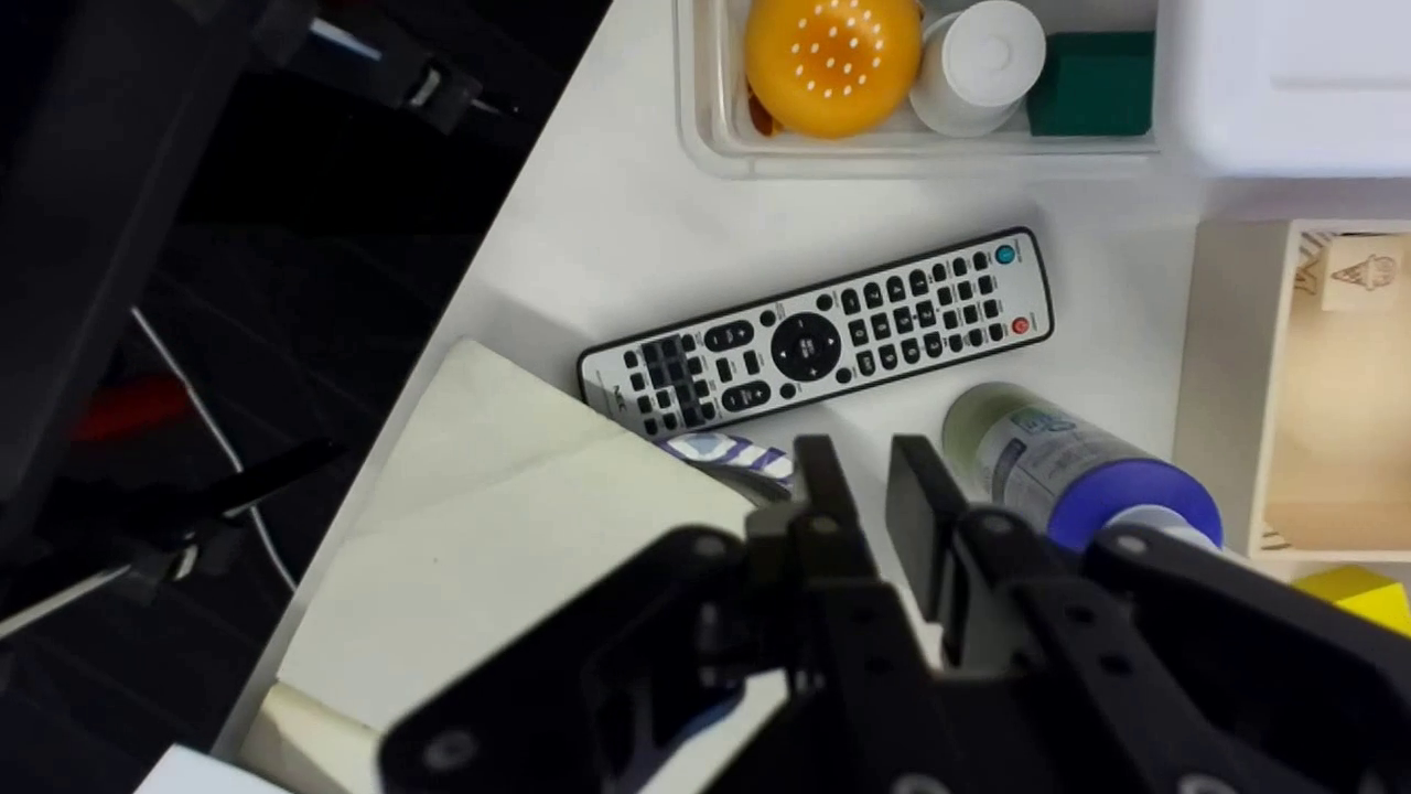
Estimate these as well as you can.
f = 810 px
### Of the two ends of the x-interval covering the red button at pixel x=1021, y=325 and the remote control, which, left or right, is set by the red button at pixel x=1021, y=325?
right

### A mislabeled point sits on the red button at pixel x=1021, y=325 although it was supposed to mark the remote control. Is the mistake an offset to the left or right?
right

